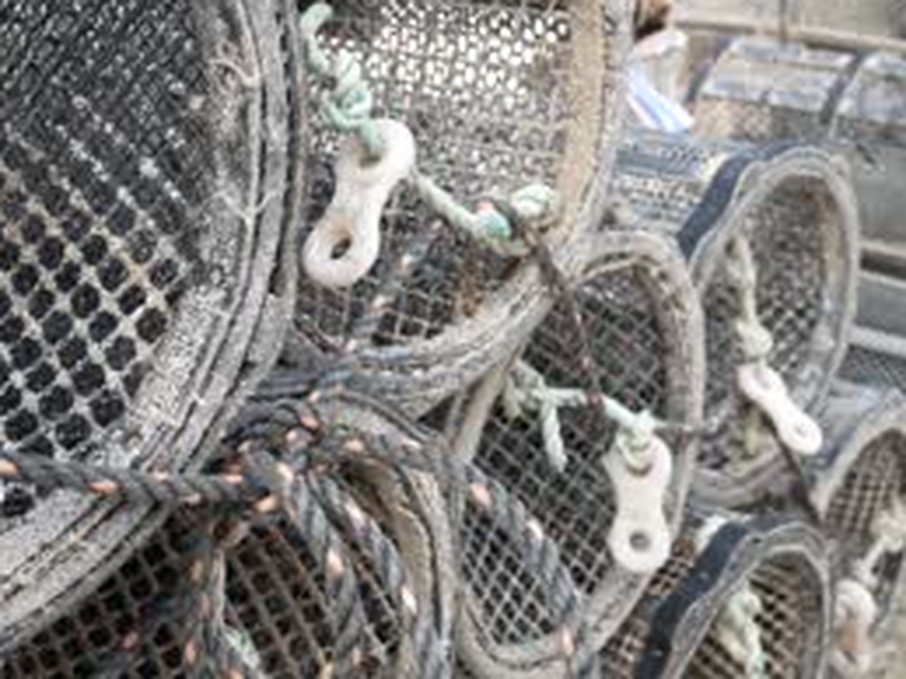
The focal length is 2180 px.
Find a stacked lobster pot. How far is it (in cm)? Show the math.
Position in the image: (753, 292)
Edges: (732, 145), (781, 474)
Span in the image = sqrt((781 - 732)^2 + (474 - 145)^2) = 333 px
Physical span: about 24.9 cm
Depth = focal length * physical span / span in the image = 2180 * 24.9 / 333 = 163.0 cm
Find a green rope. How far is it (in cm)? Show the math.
Position in the image: (365, 127)
Edges: (302, 36), (526, 246)
Span in the image = sqrt((526 - 302)^2 + (246 - 36)^2) = 307 px
Physical span: about 15.7 cm
Depth = focal length * physical span / span in the image = 2180 * 15.7 / 307 = 111.5 cm
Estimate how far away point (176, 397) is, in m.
0.94
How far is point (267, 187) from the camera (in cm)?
95.5
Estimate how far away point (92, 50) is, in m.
1.03
